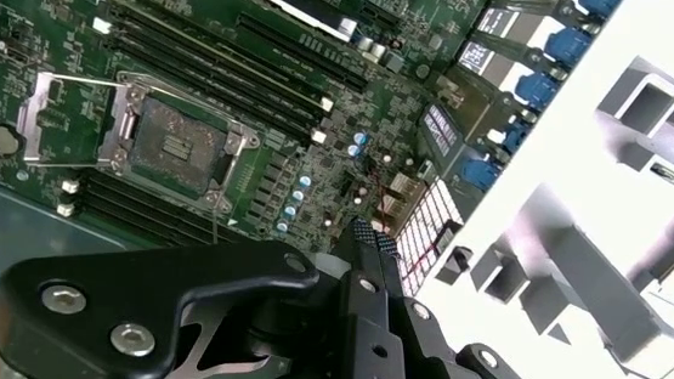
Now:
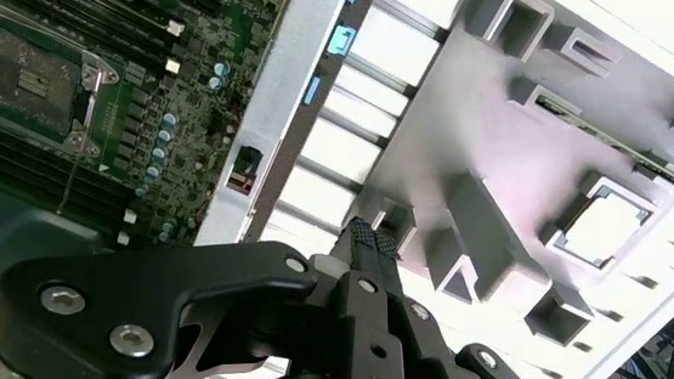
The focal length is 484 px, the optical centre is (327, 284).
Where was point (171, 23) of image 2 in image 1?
[324, 100]
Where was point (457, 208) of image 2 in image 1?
[561, 259]
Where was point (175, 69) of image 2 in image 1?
[321, 139]
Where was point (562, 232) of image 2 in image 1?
[658, 281]
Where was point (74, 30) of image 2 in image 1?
[223, 101]
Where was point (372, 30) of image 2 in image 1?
hidden
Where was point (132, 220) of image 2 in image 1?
hidden
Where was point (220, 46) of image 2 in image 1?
[359, 116]
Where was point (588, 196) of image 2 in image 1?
out of view
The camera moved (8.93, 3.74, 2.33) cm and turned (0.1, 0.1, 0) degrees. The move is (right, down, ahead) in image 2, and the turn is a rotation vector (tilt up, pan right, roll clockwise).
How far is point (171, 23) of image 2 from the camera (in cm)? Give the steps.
Match in image 1: (324, 100)
Lens distortion: small
Without the rotation = (324, 100) rotated by (-0.1, -0.1, 0) degrees = (323, 101)
Parallax in x = 323 − 171 = 152 px
Pixels from centre = 323 − 327 = -4 px
Depth = (focal length × move right − pixels from centre × move ahead) / parallax = (484 × 8.93 − (-4) × 2.33) / 152 = (4322.12 − (-9.32)) / 152 = 4331.44 / 152 = 28.5 cm
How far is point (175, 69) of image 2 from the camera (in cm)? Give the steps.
Match in image 1: (321, 139)
Lens distortion: small
Without the rotation = (321, 139) rotated by (-0.1, -0.1, 0) degrees = (320, 140)
Parallax in x = 320 − 175 = 145 px
Pixels from centre = 320 − 327 = -7 px
Depth = (focal length × move right − pixels from centre × move ahead) / parallax = (484 × 8.93 − (-7) × 2.33) / 145 = (4322.12 − (-16.31)) / 145 = 4338.43 / 145 = 29.9 cm
